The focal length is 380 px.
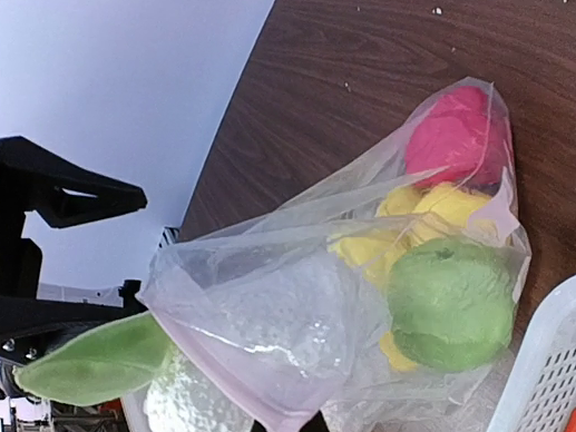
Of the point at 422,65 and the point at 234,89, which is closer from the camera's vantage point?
the point at 422,65

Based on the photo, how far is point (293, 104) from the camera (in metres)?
0.510

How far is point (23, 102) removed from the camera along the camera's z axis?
20.24 inches

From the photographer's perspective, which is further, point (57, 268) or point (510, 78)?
point (57, 268)

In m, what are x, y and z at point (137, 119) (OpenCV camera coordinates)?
(-0.277, -0.175, 0.643)

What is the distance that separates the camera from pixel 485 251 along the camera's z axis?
0.747 feet

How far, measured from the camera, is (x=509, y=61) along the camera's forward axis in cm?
27.3

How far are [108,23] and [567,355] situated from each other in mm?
714

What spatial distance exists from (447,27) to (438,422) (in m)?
0.376

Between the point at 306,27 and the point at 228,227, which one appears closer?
the point at 306,27

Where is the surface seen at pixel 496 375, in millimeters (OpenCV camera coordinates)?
(165, 129, 251)

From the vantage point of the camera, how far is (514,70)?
0.270 m

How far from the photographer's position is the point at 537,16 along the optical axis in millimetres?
251

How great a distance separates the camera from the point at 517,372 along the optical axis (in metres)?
0.156

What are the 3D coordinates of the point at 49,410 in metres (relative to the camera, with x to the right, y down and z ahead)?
(-2.280, 1.898, 2.812)

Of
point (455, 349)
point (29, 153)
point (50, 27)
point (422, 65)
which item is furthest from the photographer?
point (50, 27)

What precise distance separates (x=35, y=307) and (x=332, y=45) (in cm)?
45.6

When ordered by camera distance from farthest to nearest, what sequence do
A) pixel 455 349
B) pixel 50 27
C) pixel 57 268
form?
pixel 57 268
pixel 50 27
pixel 455 349

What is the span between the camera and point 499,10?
11.07 inches

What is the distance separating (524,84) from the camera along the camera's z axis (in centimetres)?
26.3

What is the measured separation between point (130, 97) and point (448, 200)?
0.576m

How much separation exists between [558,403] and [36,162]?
33.0 centimetres

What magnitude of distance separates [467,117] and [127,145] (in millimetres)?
598
